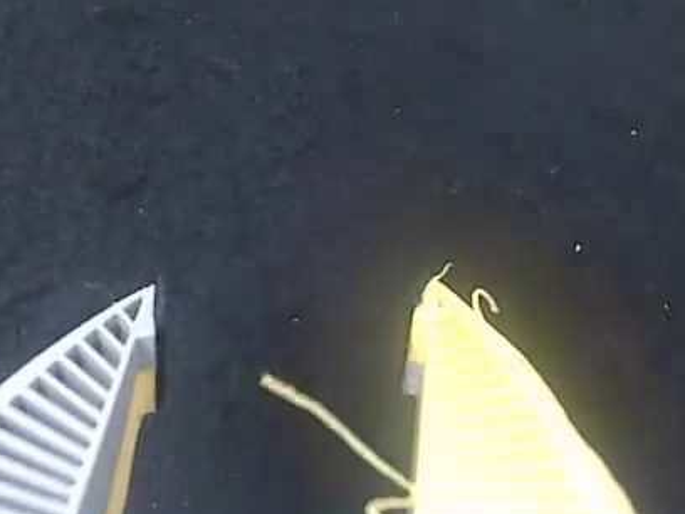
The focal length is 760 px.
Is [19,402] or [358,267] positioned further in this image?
[358,267]

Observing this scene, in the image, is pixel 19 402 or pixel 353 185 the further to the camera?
pixel 353 185

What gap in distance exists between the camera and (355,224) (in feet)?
0.68

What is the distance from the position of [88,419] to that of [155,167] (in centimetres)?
11.3

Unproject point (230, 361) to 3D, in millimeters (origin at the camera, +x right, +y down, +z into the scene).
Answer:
(-27, 25, 185)

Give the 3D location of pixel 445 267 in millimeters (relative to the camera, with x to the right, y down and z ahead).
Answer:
(27, 3, 207)

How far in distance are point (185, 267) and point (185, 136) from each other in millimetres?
40

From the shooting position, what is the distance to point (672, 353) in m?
0.21

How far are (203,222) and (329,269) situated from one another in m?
0.04

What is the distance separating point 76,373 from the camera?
105 mm

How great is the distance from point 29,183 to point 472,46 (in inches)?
5.53

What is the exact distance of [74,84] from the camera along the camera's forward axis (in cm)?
20.8

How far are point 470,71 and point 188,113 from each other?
0.09m

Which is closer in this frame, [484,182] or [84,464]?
[84,464]

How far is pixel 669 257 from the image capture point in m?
0.23

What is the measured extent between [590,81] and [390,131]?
0.07 metres

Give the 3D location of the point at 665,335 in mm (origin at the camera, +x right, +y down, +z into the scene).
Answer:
(84, 20, 215)

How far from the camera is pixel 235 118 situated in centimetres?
21.4

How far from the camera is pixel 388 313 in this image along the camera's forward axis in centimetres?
19.9

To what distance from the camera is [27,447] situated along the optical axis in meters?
0.09

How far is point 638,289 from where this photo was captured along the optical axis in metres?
0.22
